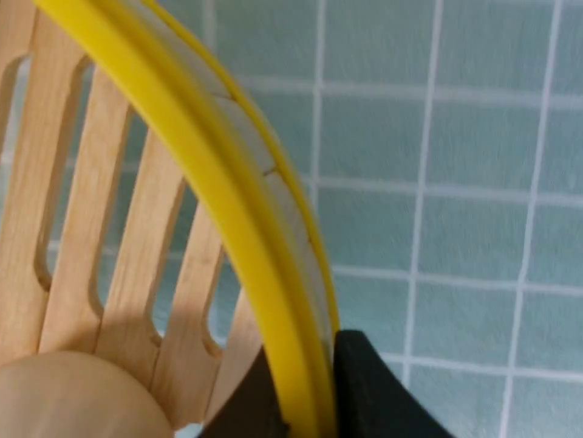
The spot at pixel [532, 258] — depth?
A) 49 centimetres B) 24 centimetres
B
How far back from the lens is the spot at pixel [560, 342]?
A) 5 centimetres B) 9 centimetres C) 25 centimetres D) 15 centimetres
C
please estimate depth for the spot at pixel [371, 257]
A) 25 centimetres B) 72 centimetres C) 42 centimetres
A
Distance of the spot at pixel [424, 180] relative to the spot at pixel [438, 42]?
A) 4 centimetres B) 8 centimetres C) 6 centimetres
C
The spot at pixel [424, 180] is how far from the camera?
A) 24 centimetres B) 45 centimetres C) 157 centimetres D) 84 centimetres
A
Let me know the depth of the spot at pixel [333, 228].
A) 25 centimetres B) 14 centimetres
A
